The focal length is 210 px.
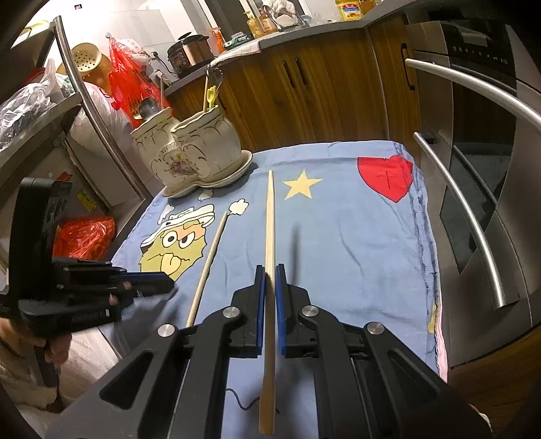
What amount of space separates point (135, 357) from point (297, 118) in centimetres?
113.7

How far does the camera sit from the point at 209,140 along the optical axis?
255 millimetres

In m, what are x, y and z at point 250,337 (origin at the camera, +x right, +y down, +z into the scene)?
(-0.006, 0.042, 0.067)

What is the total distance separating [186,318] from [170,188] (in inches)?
9.46

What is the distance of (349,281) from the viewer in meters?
0.140

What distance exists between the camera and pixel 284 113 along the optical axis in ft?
3.255

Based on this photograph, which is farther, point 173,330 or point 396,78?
point 396,78

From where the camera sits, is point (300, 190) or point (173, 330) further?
point (300, 190)

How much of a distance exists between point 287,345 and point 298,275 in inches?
3.95

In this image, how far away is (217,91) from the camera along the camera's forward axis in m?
0.260

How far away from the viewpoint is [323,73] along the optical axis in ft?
2.559

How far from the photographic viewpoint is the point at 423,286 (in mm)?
110

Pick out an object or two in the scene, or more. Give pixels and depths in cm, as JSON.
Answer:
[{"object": "white floral ceramic holder", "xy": [193, 152], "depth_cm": 26.0}, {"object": "blue cartoon-print cloth", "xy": [355, 236], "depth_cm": 16.6}]

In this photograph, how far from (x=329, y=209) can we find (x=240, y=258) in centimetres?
10.2

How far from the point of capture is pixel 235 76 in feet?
2.869

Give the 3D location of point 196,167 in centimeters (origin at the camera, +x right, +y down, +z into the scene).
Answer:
(-10.3, -7.8, 28.0)

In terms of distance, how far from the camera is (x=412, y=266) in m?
0.125
